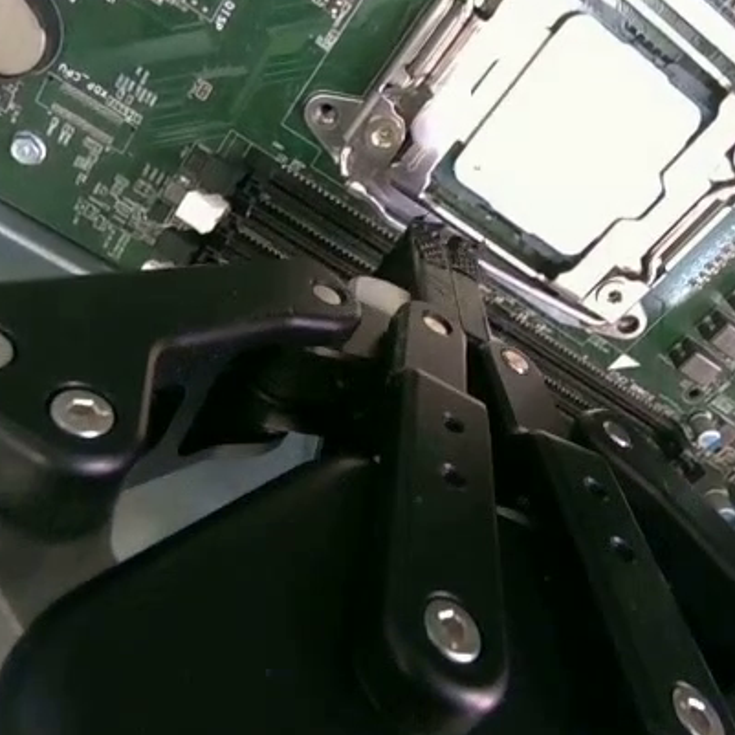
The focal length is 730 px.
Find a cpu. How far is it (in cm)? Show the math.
Position in the image: (587, 116)
Opposite edges: (517, 225), (648, 63)
Apparent span = √((648 − 517)² + (225 − 63)²) = 208 px
Physical span ≈ 4.3 cm
Distance = focal length × physical span ÷ apparent span = 730 × 4.3 ÷ 208 = 15.1 cm
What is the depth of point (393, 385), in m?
0.099
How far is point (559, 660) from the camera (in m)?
0.072
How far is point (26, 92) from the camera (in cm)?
16.1
